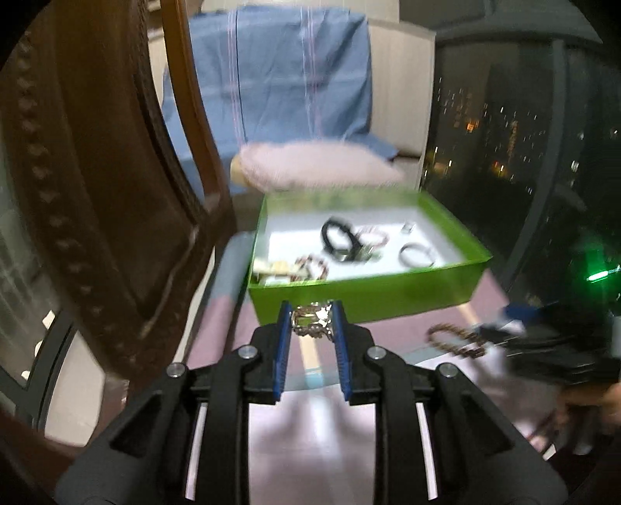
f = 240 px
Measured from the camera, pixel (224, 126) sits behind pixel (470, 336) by 63.1 centimeters.
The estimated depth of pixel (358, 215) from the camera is 40.3 centimeters.
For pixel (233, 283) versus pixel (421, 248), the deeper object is pixel (421, 248).
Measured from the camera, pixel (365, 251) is 35.1 centimeters away.
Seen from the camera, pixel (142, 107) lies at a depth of 14.6 centimeters.
